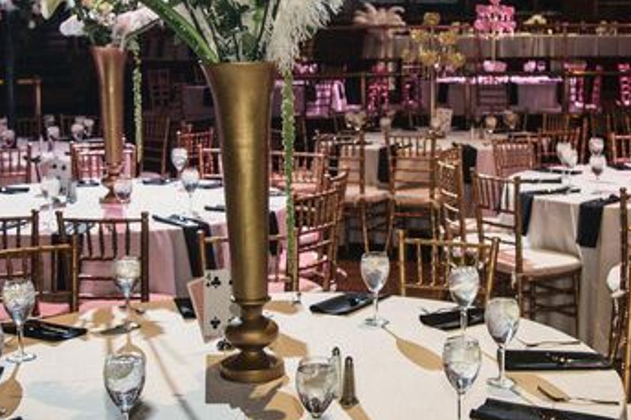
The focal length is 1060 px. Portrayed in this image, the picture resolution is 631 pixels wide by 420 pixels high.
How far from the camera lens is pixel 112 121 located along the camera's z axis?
5.48 meters

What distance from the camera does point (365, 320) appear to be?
3.30 m

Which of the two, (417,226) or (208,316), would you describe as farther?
(417,226)

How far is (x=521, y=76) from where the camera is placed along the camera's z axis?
12.5m

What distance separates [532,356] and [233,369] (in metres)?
0.81

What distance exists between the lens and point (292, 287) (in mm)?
3793

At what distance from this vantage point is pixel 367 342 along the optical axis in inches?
122

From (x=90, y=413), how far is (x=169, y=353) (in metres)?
0.49

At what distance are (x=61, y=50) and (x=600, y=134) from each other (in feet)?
26.5

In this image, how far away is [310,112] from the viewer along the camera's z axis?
11.7m

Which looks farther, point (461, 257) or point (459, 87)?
point (459, 87)

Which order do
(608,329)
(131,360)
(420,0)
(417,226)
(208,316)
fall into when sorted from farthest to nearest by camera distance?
(420,0)
(417,226)
(608,329)
(208,316)
(131,360)

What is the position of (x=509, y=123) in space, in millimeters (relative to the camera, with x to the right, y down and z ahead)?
(1596, -709, 8642)

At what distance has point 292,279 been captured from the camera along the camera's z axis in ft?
12.3

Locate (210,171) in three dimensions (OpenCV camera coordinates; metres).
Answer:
(-0.71, -0.27, 7.30)

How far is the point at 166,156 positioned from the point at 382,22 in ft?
11.0

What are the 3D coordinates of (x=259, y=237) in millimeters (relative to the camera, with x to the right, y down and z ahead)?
(-146, 71, 2823)

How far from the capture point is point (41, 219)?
520 cm

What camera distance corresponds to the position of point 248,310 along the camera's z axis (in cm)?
283

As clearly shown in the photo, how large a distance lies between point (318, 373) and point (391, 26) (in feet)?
34.1

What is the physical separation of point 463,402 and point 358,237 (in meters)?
5.88

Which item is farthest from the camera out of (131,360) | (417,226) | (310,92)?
(310,92)

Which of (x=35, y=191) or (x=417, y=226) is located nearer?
(x=35, y=191)
